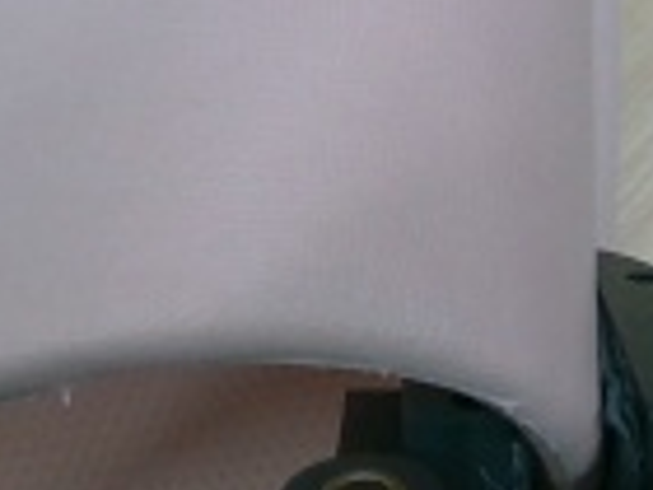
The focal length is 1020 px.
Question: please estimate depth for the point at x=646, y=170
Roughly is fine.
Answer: Around 20 cm

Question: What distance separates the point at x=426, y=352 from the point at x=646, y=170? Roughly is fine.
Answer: Around 13 cm

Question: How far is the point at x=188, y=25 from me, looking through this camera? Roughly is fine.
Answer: Around 9 cm

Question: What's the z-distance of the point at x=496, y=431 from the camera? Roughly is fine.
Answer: Around 9 cm

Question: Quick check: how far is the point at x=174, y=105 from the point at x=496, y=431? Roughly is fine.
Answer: Around 4 cm

